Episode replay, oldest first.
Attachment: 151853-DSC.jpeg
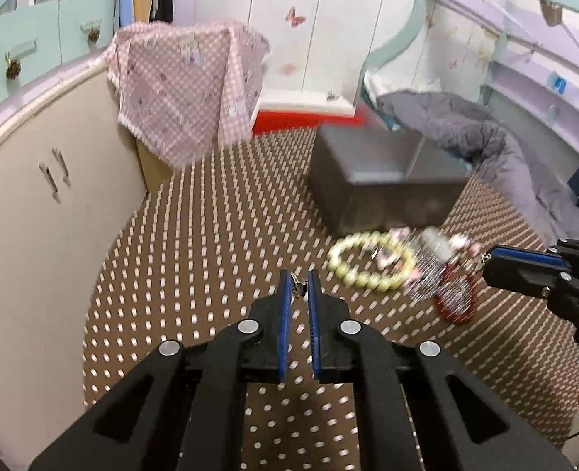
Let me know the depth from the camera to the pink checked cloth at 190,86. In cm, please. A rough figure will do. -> 75 centimetres
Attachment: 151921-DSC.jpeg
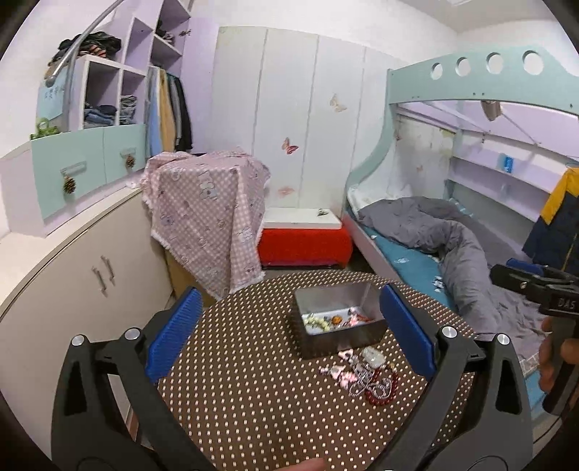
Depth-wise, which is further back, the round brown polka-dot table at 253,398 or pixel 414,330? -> The round brown polka-dot table at 253,398
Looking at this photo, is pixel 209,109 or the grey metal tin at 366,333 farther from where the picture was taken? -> Pixel 209,109
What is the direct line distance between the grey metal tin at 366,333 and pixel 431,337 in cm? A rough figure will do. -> 26 centimetres
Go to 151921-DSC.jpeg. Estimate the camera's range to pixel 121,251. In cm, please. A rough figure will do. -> 68 centimetres
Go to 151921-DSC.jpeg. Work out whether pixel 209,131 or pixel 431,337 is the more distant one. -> Pixel 209,131
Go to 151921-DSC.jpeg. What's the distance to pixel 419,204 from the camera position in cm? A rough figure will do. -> 150 centimetres
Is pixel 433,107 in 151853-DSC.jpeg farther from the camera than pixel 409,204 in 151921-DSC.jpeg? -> No
